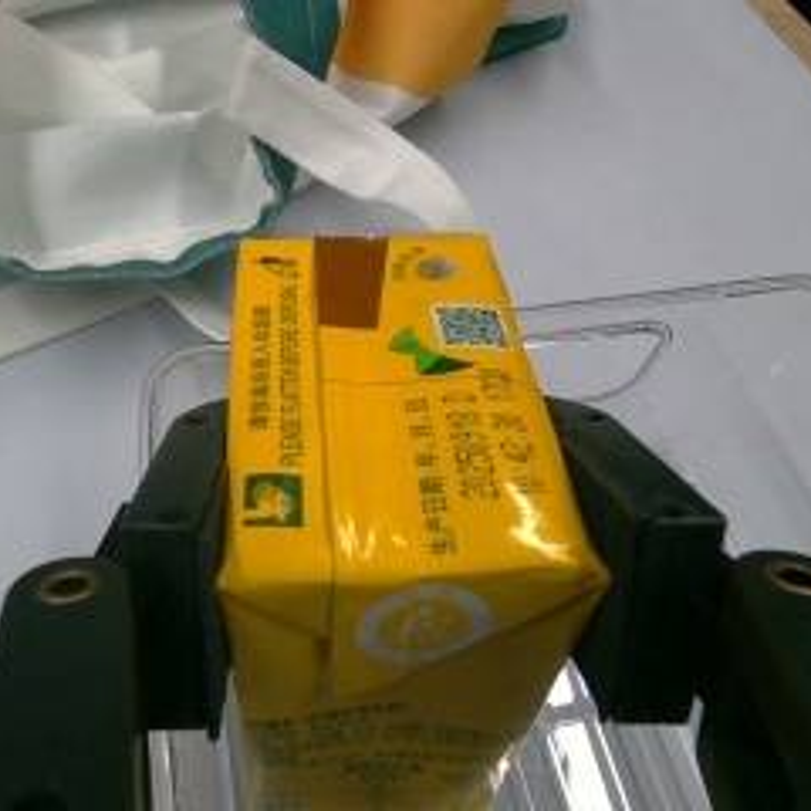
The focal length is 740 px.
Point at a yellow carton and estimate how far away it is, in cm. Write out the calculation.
Pixel: (417, 579)
Opposite edges: (231, 523), (579, 523)
Apparent span = 579 − 231 = 348 px
Real span ≈ 3.5 cm
Depth = focal length × real span ÷ apparent span = 740 × 3.5 ÷ 348 = 7.4 cm
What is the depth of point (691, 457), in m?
0.233
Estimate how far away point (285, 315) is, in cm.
9.0
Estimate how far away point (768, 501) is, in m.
0.225
